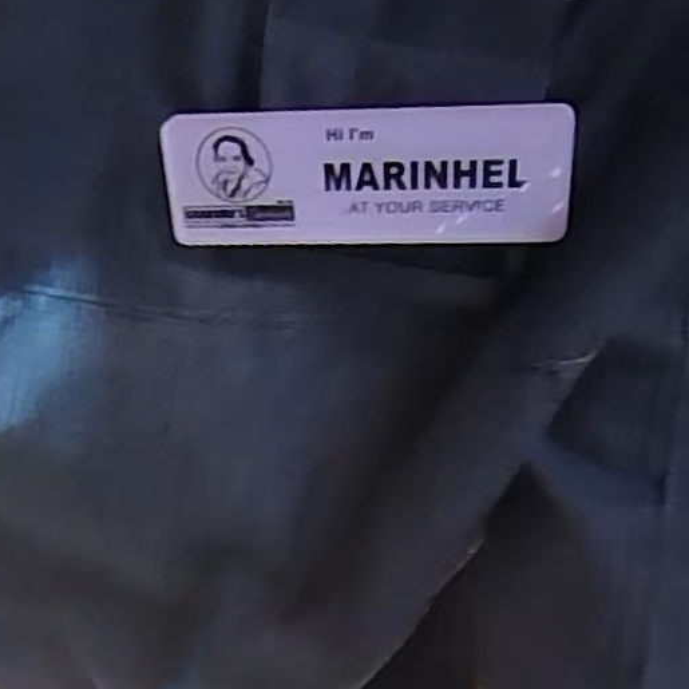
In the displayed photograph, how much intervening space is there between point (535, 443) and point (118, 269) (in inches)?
3.65

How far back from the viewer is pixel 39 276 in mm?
190

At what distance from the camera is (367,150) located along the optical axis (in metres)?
0.164

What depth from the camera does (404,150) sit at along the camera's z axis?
163mm

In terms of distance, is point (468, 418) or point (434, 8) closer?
point (434, 8)

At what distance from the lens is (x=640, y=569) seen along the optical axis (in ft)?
0.539

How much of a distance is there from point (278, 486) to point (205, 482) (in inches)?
0.66

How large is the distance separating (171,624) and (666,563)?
13.2cm

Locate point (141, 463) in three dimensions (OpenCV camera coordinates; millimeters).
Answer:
(-45, 26, 194)

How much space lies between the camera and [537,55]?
6.08 inches

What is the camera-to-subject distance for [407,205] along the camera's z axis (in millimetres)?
168

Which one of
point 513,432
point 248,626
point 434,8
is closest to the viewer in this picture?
point 434,8

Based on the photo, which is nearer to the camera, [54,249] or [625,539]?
[625,539]

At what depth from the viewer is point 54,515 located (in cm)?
22.2

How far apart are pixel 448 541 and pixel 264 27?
110 mm

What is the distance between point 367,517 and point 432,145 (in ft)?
0.278

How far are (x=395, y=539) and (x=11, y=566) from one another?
12.4 centimetres

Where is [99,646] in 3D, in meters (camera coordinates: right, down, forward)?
(-0.072, 0.089, 0.259)

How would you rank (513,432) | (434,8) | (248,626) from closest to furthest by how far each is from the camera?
1. (434,8)
2. (513,432)
3. (248,626)

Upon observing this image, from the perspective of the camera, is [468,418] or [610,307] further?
[468,418]

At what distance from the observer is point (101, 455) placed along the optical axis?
19.2 cm

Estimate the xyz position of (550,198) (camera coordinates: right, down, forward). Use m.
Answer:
(0.038, -0.027, 0.163)

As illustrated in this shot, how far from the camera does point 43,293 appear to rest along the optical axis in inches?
7.50
